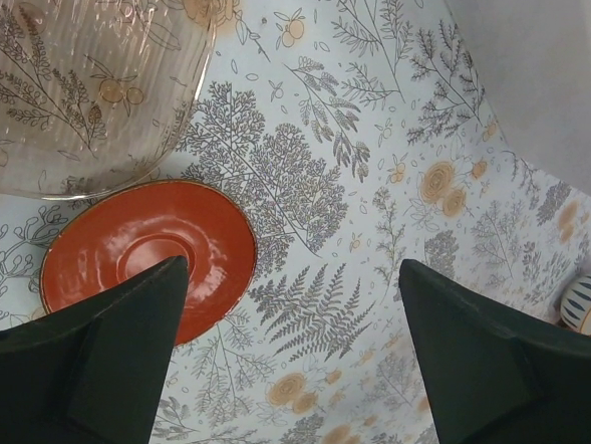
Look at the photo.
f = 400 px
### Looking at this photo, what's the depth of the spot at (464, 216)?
It's about 15.5 inches away.

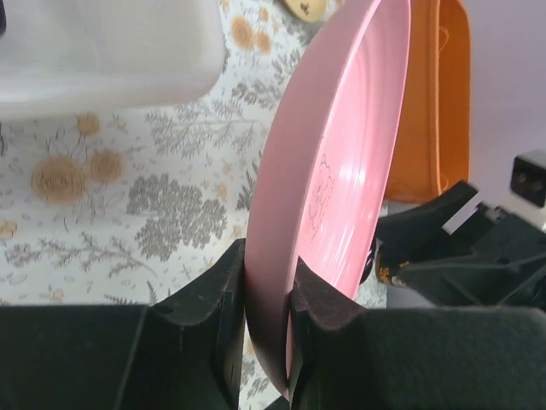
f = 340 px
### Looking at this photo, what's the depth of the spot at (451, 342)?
It's about 1.3 inches away.

